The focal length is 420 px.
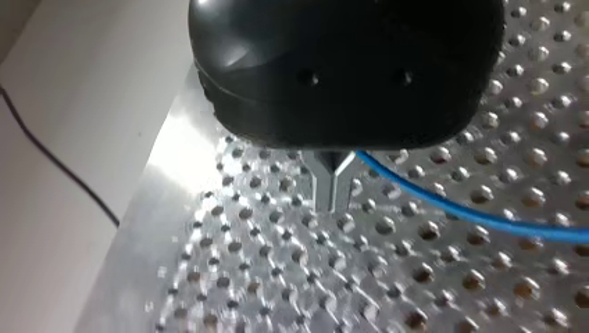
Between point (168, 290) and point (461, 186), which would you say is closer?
point (461, 186)

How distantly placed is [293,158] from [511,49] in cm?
12.8

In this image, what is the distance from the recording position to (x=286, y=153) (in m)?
0.249

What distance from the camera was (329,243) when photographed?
211 millimetres

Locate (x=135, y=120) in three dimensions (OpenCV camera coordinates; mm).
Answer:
(-549, -189, 1431)

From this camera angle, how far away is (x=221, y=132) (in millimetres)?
276

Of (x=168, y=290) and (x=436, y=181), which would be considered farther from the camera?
(x=168, y=290)

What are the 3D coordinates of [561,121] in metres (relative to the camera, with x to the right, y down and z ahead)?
(0.119, -0.025, 0.192)

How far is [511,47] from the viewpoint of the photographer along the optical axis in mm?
219

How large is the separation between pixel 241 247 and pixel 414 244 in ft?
0.304

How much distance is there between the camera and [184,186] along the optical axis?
10.53 inches

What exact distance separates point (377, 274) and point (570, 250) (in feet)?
0.257

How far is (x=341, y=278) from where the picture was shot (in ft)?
0.660

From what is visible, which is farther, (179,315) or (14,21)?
(14,21)

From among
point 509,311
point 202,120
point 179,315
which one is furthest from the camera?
point 202,120

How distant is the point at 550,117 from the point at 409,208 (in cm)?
7.6

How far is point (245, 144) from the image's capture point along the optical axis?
0.864 ft

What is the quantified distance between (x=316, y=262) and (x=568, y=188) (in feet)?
0.381

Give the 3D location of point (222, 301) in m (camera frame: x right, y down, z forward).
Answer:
(-0.039, 0.066, 0.221)

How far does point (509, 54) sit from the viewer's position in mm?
217

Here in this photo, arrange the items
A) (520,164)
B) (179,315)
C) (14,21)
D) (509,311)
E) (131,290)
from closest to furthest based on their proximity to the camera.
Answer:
(509,311)
(520,164)
(179,315)
(131,290)
(14,21)

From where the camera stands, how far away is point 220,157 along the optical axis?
267mm

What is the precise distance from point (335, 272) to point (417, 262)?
0.127ft
